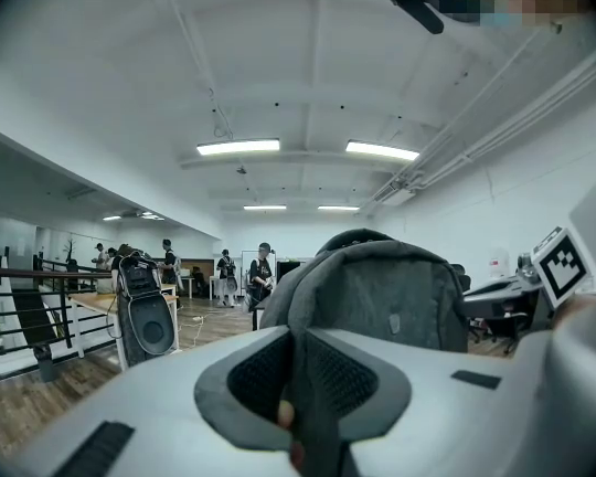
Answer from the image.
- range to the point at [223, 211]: 5.82 metres
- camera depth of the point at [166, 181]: 3.00 metres
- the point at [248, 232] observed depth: 5.73 metres
